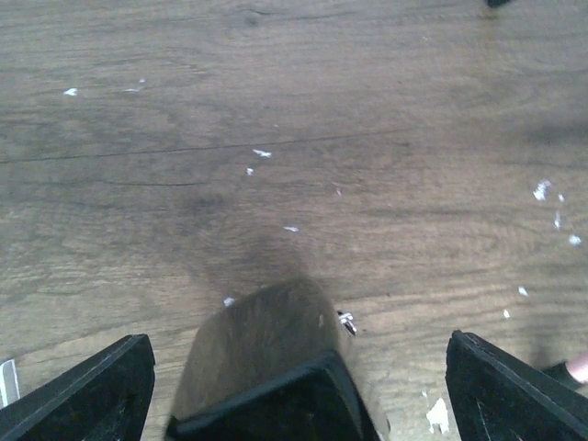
Of pixel (x=217, y=137) and pixel (x=513, y=348), nearest the camera position is pixel (x=513, y=348).
From pixel (x=458, y=199) to pixel (x=513, y=348) it is 11.8 cm.
The estimated depth of pixel (x=458, y=199) from the camera is 29.3 cm.
In terms of distance to the camera, between pixel (x=89, y=69) and pixel (x=545, y=393) the larger belongs to pixel (x=89, y=69).
